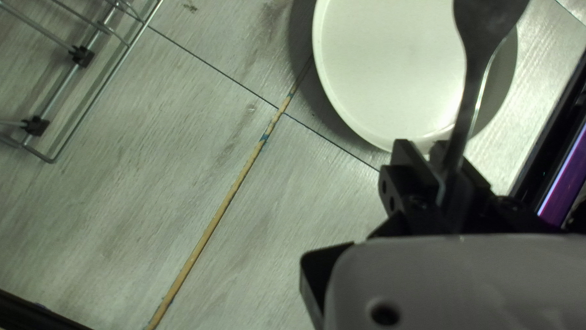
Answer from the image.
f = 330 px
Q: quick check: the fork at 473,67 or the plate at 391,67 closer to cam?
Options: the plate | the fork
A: the fork
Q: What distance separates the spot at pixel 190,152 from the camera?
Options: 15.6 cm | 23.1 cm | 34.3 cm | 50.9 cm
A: 34.3 cm
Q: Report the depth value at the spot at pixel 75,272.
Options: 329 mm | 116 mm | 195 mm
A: 329 mm
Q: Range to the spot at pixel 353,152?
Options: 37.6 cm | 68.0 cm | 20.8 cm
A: 37.6 cm
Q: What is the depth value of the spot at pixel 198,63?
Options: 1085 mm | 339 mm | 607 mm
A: 339 mm
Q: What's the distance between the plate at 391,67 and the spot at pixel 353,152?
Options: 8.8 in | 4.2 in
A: 4.2 in
